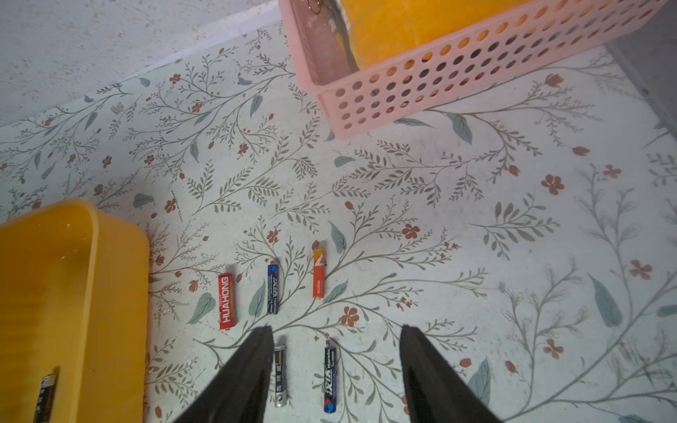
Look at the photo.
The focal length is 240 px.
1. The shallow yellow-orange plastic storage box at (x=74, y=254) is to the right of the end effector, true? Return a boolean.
false
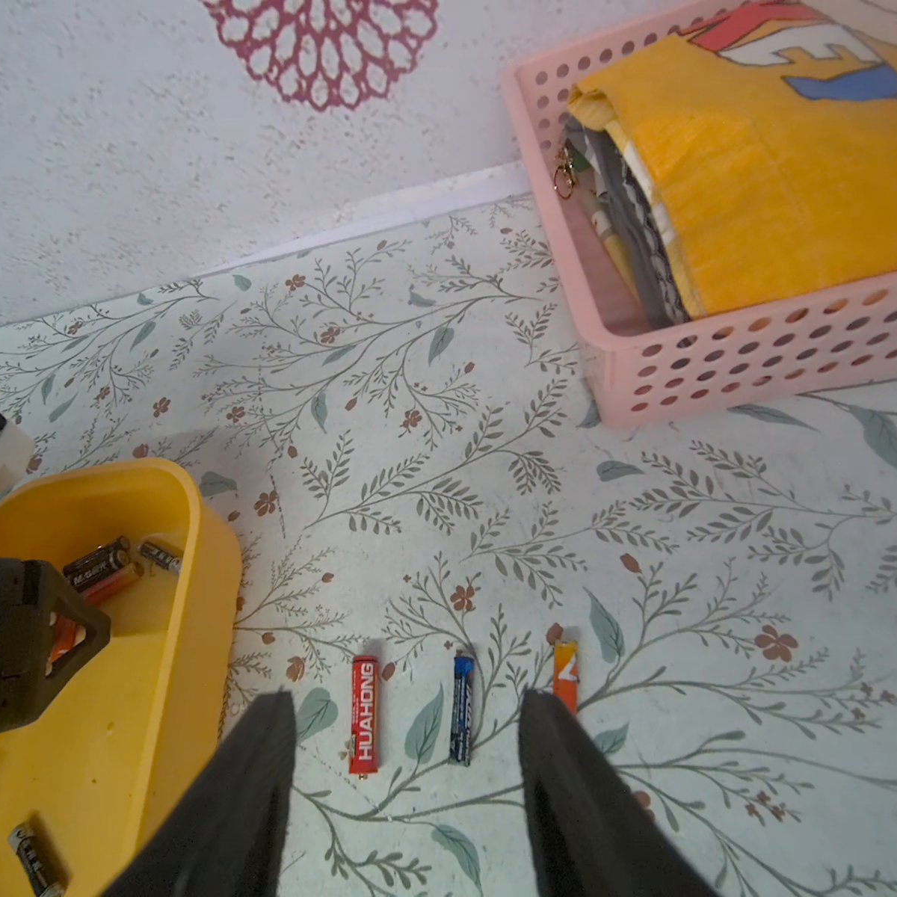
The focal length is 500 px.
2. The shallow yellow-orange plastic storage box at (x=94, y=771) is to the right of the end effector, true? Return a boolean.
false
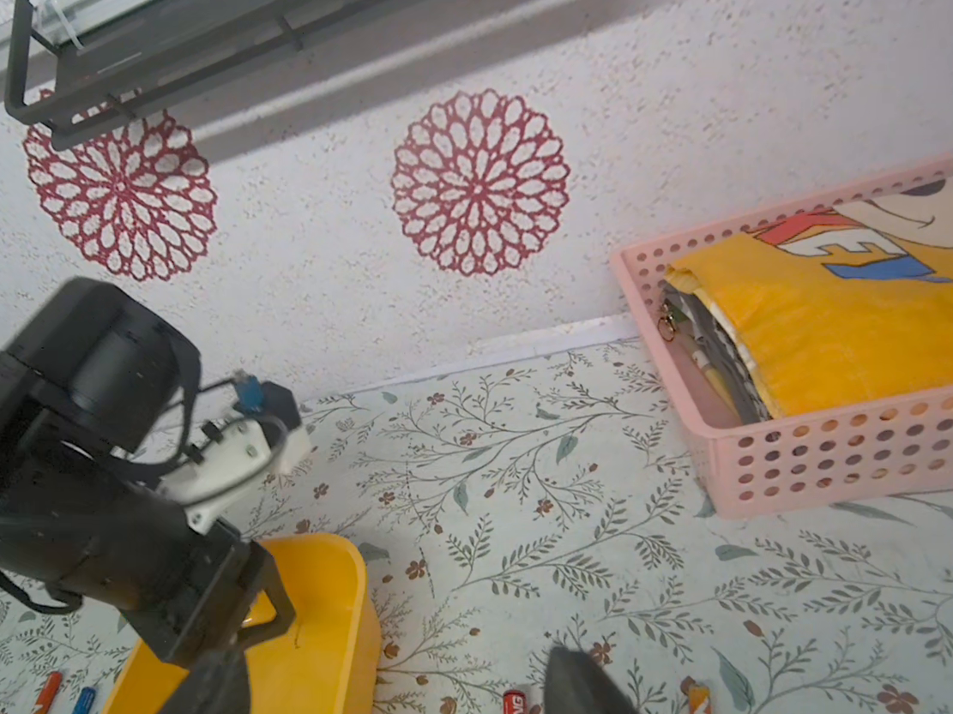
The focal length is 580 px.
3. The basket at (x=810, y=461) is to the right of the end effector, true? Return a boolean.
true
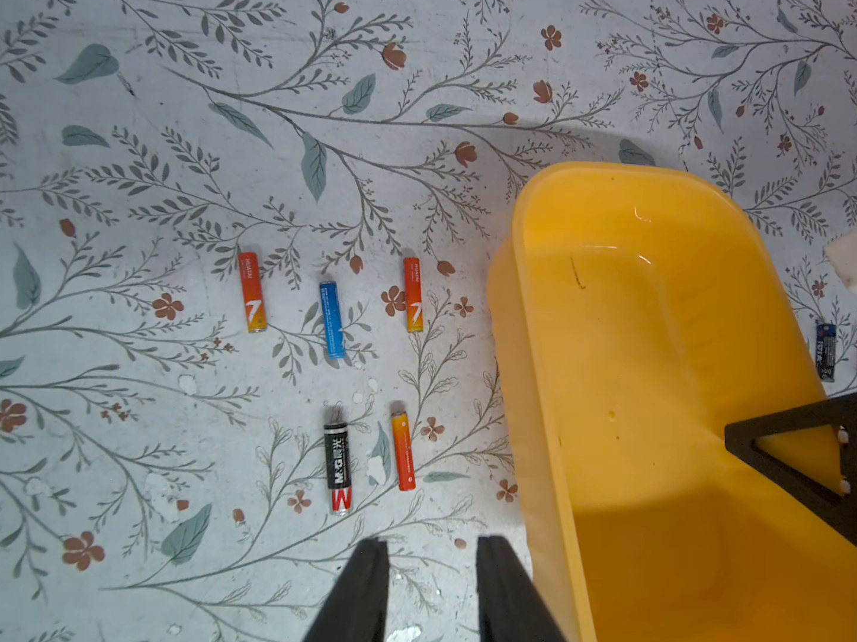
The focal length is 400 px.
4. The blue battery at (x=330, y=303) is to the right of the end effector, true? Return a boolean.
false
